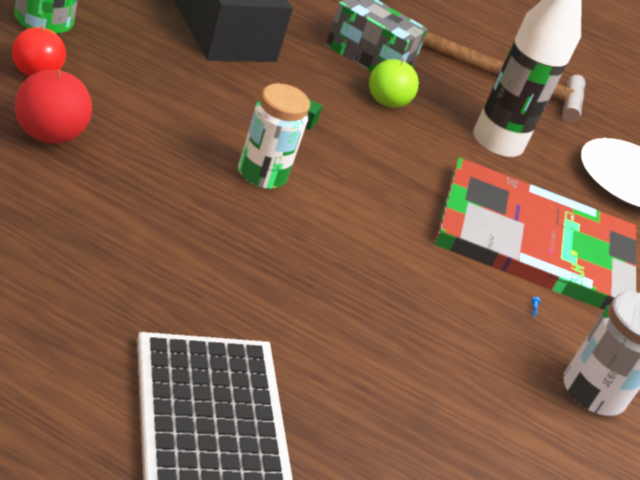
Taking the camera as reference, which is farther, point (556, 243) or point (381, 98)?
point (381, 98)

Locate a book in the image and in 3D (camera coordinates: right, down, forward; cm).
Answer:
[537,235], at (26.7, -0.6, 132.1)

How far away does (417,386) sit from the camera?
3.603ft

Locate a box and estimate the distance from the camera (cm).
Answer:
(374, 34), 152.0 cm

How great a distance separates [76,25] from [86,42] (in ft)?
0.13

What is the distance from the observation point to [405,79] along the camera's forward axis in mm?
1452

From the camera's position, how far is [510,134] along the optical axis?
146.0 centimetres

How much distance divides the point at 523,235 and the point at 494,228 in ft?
0.12

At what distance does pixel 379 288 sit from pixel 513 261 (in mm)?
182

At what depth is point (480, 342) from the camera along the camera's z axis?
1177 mm

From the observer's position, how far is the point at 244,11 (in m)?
1.42

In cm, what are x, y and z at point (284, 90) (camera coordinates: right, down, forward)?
(-4.1, -17.1, 123.0)

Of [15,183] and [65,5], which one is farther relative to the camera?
[65,5]

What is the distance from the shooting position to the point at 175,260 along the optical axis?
1.14m

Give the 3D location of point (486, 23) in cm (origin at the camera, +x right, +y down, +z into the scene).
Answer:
(27.6, -35.9, 178.0)

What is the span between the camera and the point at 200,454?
3.071 ft

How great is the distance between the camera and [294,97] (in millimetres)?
1225

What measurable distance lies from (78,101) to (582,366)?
24.27 inches

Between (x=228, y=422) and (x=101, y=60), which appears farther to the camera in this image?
(x=101, y=60)
